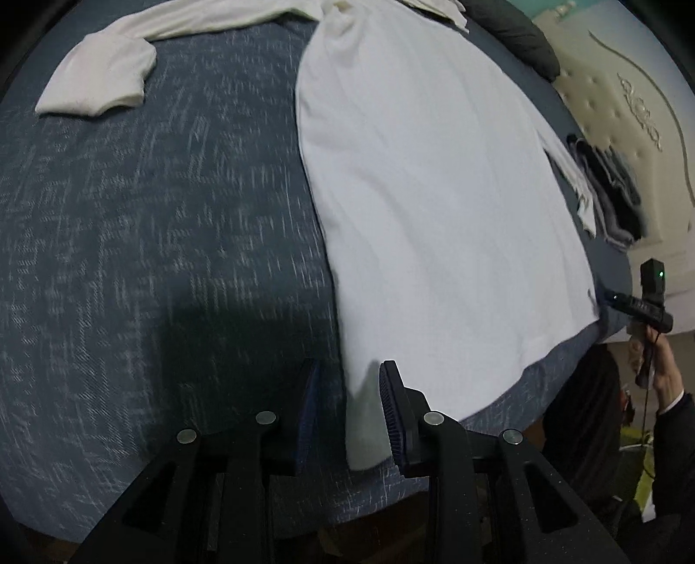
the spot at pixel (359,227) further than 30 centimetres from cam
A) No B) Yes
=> A)
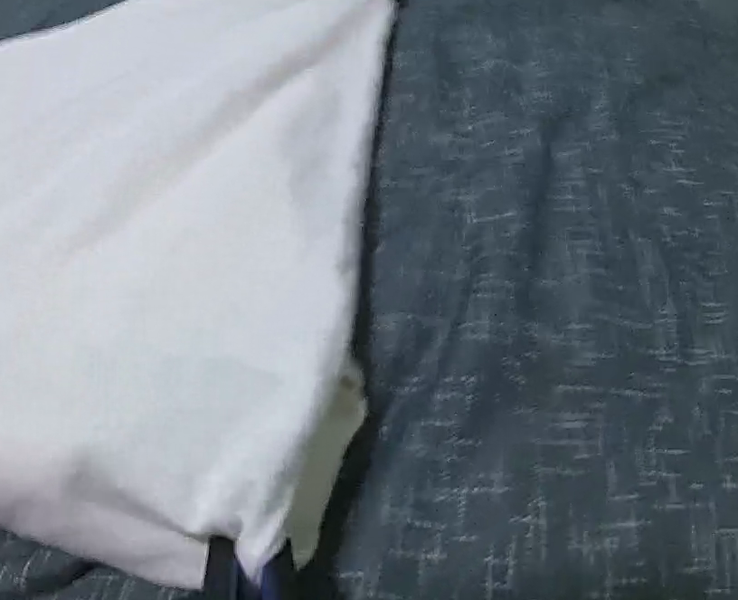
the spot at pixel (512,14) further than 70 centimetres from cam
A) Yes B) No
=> B)
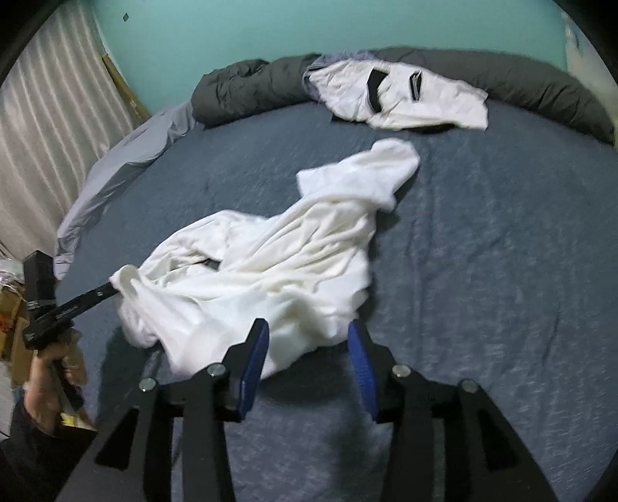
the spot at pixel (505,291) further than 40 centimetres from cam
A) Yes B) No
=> B)
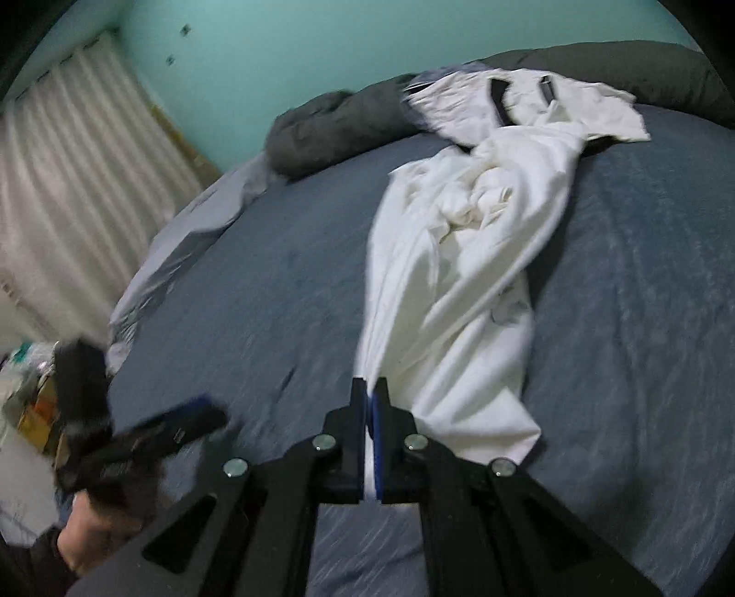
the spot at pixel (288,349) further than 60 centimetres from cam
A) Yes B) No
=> B)
